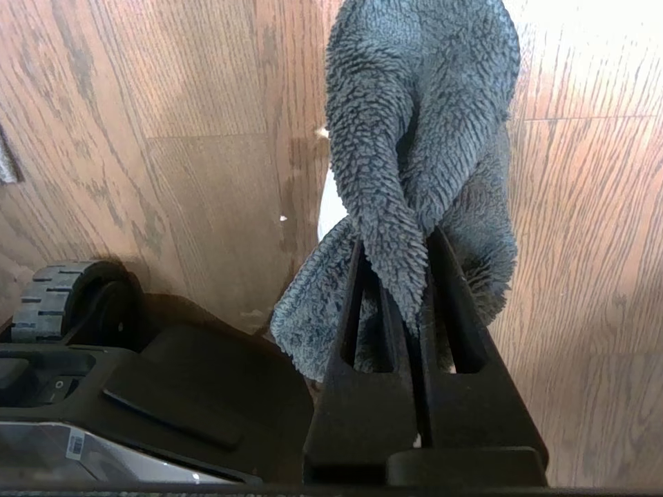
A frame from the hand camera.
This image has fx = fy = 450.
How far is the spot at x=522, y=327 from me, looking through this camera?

about 0.555 m

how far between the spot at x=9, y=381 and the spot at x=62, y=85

about 0.278 m

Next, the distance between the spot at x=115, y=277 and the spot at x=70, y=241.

about 0.071 m

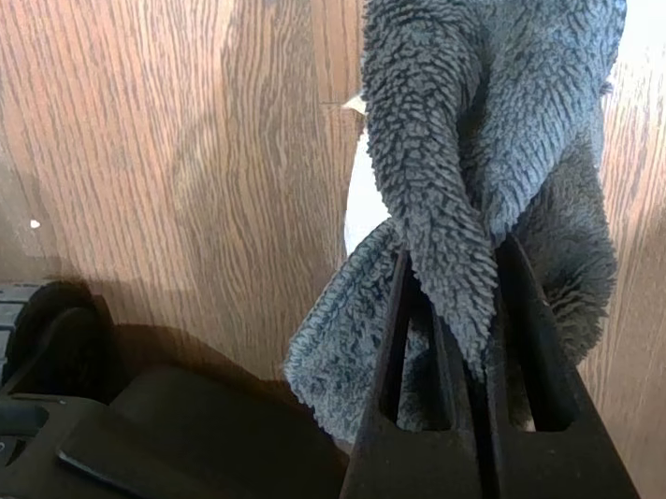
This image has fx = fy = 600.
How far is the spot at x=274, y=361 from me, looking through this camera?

about 0.579 m

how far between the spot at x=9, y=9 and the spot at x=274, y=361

about 0.345 m

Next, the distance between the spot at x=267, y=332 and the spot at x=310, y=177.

about 0.160 m

